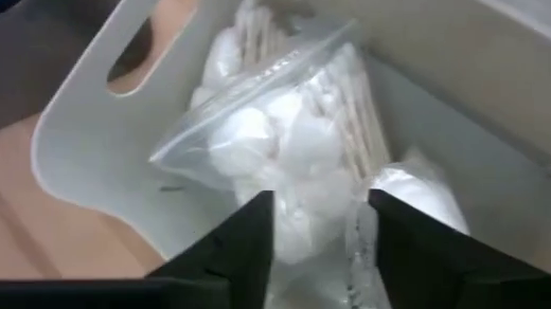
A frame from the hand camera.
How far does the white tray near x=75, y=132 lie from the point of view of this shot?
145 mm
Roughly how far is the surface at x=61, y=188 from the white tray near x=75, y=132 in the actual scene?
24 mm
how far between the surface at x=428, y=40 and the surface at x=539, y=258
105 mm
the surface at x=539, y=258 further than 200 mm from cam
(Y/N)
N
